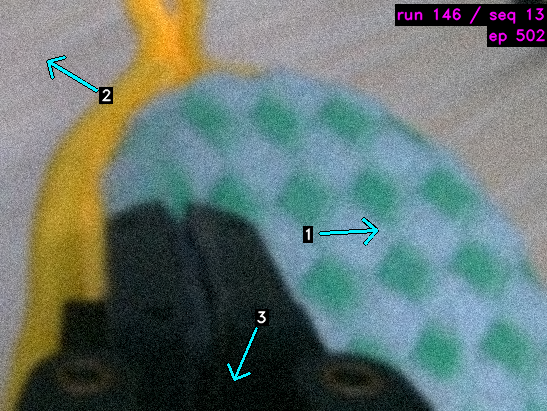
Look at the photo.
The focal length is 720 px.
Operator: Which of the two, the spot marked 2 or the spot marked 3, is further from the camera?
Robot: It would be the spot marked 2.
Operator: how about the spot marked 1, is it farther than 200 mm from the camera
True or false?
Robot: False.
